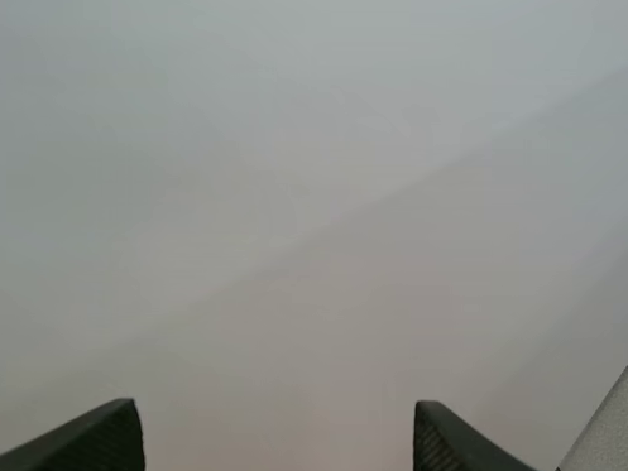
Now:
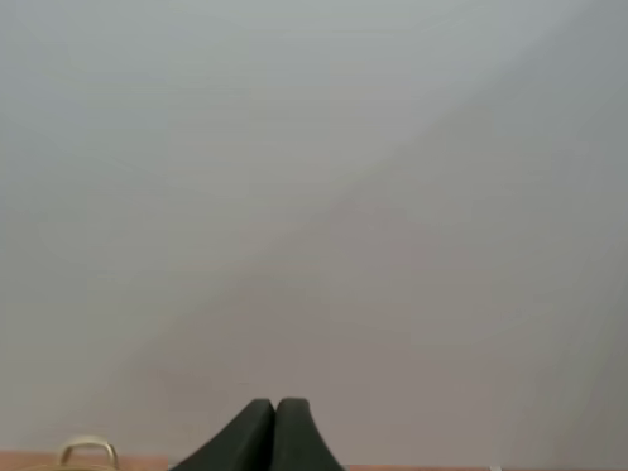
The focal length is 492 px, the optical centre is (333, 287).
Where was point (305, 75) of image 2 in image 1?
[142, 182]
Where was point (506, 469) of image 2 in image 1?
out of view
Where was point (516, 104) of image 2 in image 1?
[406, 228]
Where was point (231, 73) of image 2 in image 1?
[35, 173]
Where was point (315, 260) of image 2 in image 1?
[170, 362]
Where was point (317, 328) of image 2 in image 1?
[177, 415]
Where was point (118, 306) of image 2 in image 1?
out of view
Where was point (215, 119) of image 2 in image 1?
[20, 224]
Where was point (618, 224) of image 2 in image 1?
[493, 333]
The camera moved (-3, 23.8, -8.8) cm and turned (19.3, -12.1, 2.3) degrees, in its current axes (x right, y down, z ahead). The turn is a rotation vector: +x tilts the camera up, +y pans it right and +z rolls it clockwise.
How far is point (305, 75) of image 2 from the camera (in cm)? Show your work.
Match in image 1: (142, 182)
Lens distortion: small
Corrected for the turn = (142, 182) rotated by (-19.3, 12.1, -2.3) degrees = (256, 357)
Shift in y = 357 - 75 = 282 px
Pixels from centre = 357 - 287 = 70 px
Depth = (focal length * move down - pixels from centre * move ahead) / shift = (492 * 23.8 - 70 * (-8.8)) / 282 = (11709.6 - (-616)) / 282 = 12325.6 / 282 = 43.7 cm
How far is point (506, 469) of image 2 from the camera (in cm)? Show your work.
Match in image 1: out of view, so can't triangulate
Estimated depth ~ 54.9 cm
